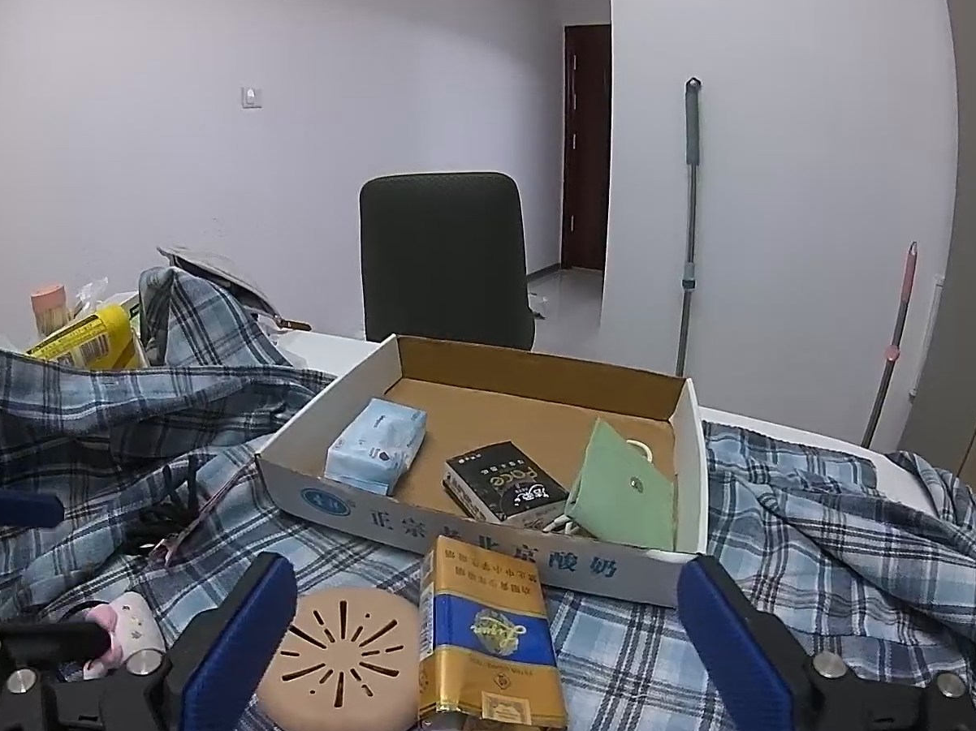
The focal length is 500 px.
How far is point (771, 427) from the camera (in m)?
0.385
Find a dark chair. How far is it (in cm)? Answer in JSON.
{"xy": [444, 259], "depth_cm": 104.5}
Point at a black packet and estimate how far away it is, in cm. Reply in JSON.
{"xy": [504, 492], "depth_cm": 26.8}
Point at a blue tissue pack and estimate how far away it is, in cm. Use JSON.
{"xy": [374, 452], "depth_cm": 28.8}
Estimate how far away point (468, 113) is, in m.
2.568
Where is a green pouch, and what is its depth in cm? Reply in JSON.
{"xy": [617, 498], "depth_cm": 24.4}
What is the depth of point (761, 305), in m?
1.142
